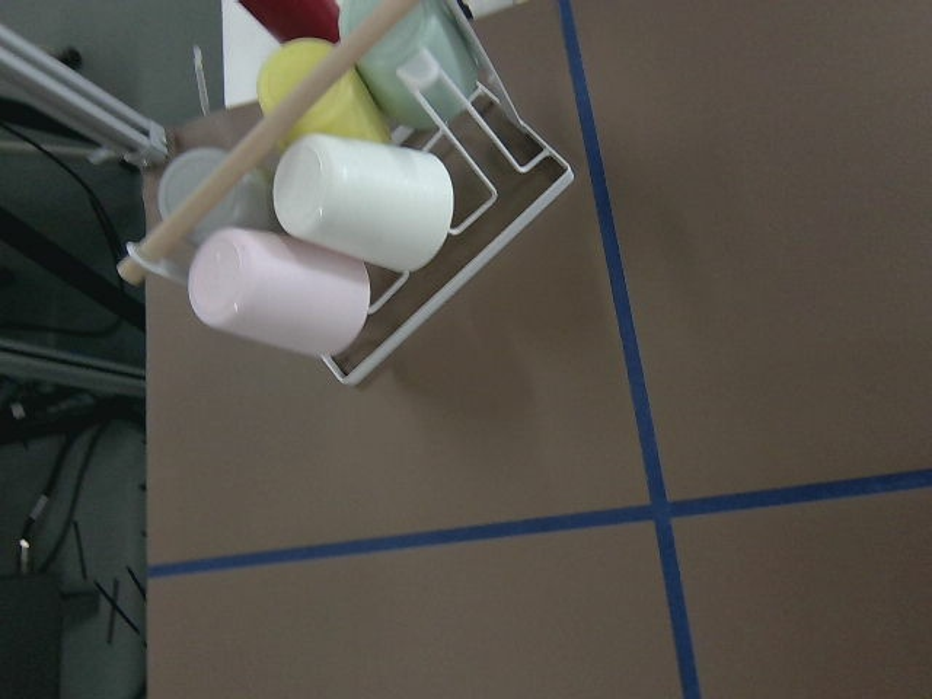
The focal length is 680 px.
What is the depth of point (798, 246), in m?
0.417
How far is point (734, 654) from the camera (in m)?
0.389
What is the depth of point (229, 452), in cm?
52.9
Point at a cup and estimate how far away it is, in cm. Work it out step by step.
Position in the image: (373, 203)
Edge pixels: (276, 178), (451, 222)
Span in pixels = √((451 - 276)² + (222 - 178)²) = 180 px
Actual span ≈ 10.1 cm
Distance = focal length · actual span / span in pixels = 680 · 10.1 / 180 = 38.2 cm
